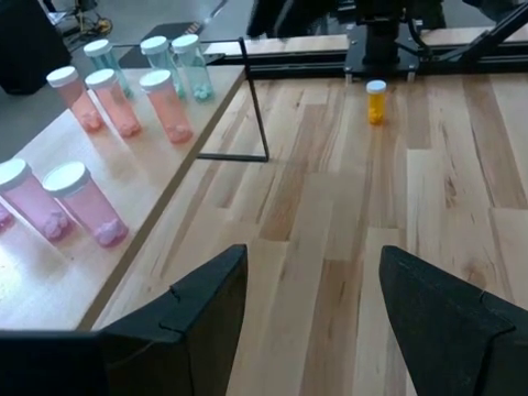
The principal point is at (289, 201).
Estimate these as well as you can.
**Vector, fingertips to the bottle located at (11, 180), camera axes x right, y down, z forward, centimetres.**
(-18.5, -3.2, 11.3)

